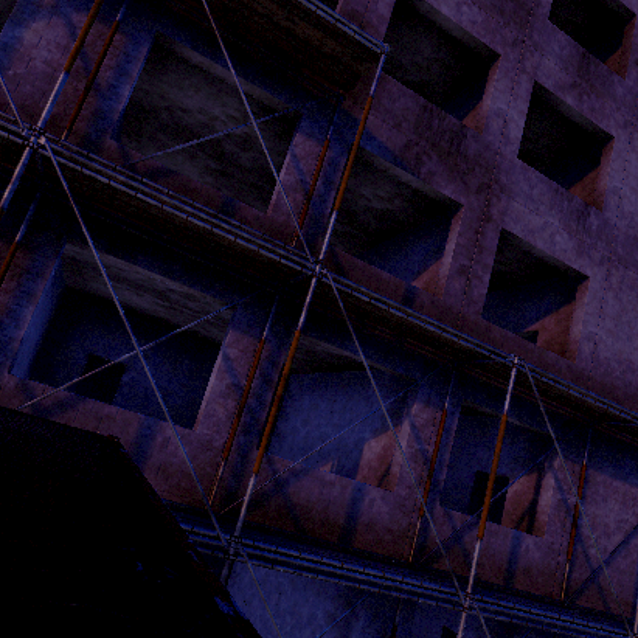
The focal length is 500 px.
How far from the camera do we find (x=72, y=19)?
791cm

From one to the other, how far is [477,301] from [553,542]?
18.0 ft

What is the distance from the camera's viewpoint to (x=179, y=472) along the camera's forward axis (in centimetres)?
773

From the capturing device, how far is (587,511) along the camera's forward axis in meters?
11.6

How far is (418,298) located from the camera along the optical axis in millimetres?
10249

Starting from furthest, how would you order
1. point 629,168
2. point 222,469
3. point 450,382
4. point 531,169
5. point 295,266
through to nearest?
point 629,168 → point 531,169 → point 450,382 → point 222,469 → point 295,266

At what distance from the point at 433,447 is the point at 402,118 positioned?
678cm

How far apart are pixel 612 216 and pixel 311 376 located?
9176 mm

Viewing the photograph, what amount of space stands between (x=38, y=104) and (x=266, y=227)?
404 centimetres

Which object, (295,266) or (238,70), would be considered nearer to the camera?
(295,266)

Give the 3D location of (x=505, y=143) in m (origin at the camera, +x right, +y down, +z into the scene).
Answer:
(4.22, -3.98, 11.89)

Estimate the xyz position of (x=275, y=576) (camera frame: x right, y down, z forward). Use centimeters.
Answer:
(-118, 688, 1290)

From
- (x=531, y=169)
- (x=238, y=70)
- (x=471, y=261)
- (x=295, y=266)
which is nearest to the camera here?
(x=295, y=266)

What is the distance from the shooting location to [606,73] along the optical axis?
1384 cm

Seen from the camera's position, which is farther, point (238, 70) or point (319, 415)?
point (319, 415)

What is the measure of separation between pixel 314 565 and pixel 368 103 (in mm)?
6996

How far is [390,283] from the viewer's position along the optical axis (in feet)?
32.8

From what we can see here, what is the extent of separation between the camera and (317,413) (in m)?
14.4

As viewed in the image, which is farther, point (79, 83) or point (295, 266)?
point (79, 83)

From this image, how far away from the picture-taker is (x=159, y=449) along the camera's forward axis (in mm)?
7638

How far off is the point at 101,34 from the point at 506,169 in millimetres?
8745

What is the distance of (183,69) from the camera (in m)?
10.0

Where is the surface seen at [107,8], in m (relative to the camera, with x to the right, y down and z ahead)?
(-3.52, -5.12, 8.19)
